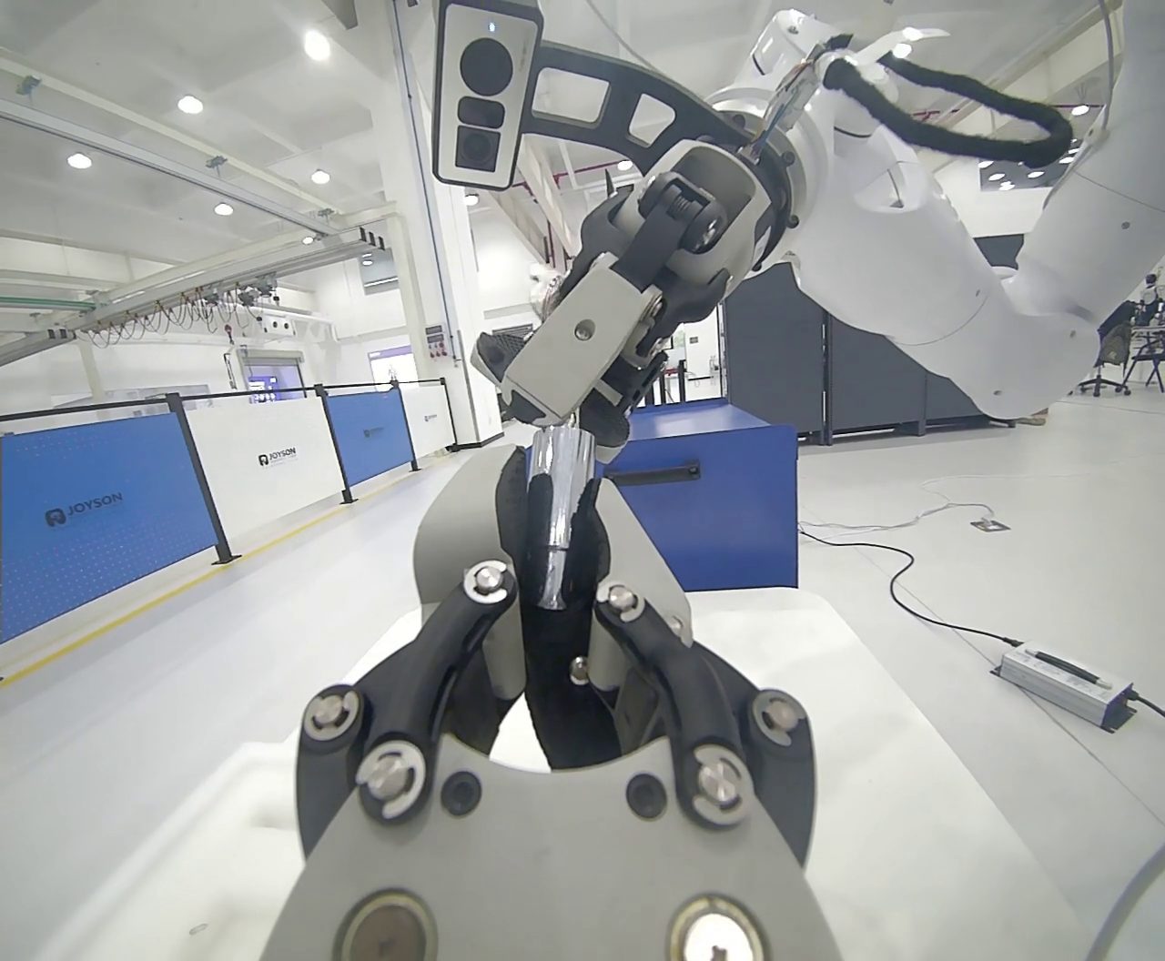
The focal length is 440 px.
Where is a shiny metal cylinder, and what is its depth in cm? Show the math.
Pixel: (564, 451)
Edges: (562, 425), (562, 609)
Span in the image = 609 - 425 = 184 px
True span ≈ 5.1 cm
Distance from the camera = focal length × true span / span in the image = 440 × 5.1 / 184 = 12.2 cm
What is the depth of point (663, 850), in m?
0.053
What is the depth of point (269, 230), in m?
5.724
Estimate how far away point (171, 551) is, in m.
2.659
